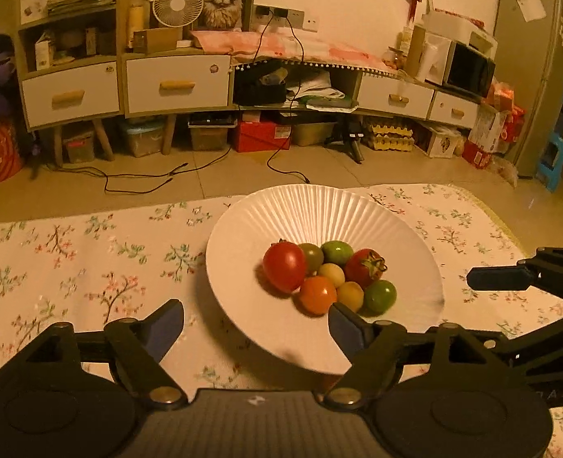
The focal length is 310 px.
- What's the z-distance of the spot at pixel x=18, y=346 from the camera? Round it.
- about 14 cm
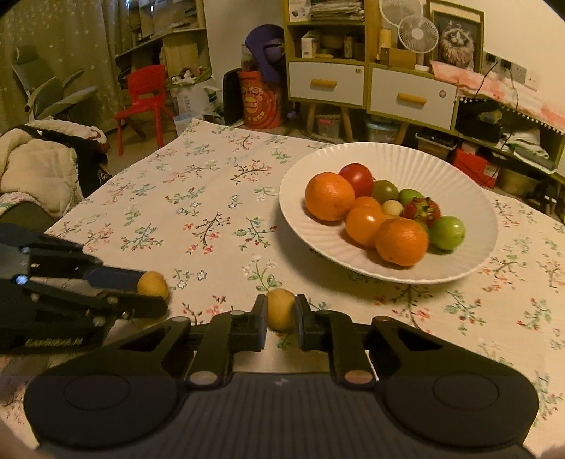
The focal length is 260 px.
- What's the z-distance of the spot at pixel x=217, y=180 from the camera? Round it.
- about 26 cm
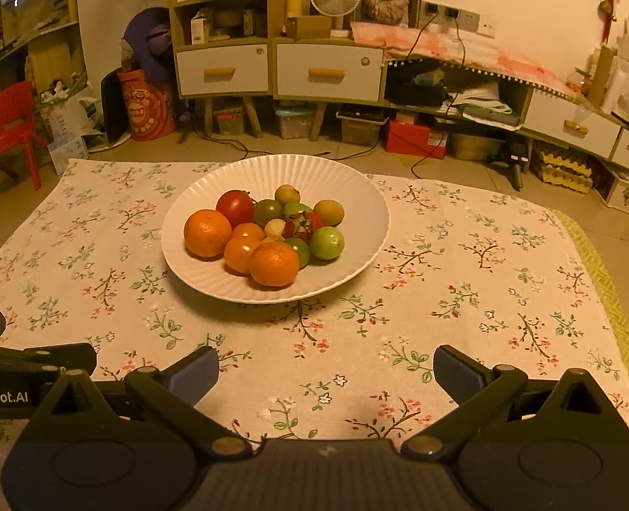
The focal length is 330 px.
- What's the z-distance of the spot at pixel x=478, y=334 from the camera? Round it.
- about 20 cm
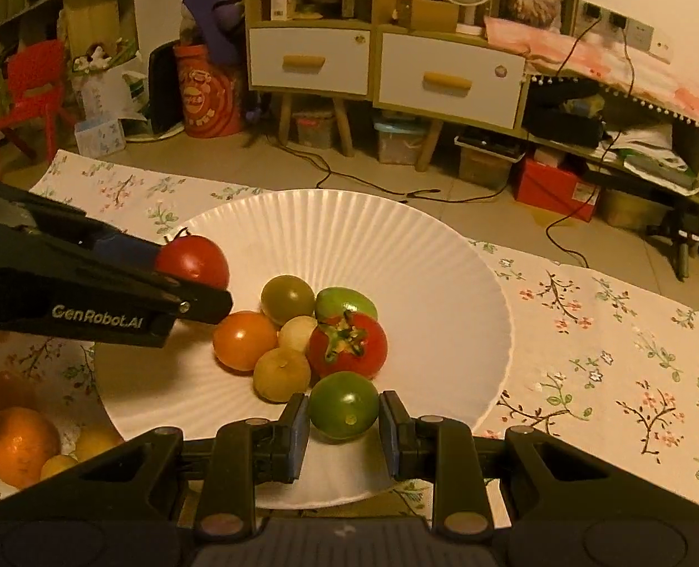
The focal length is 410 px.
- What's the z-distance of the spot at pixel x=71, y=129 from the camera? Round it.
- about 105 cm
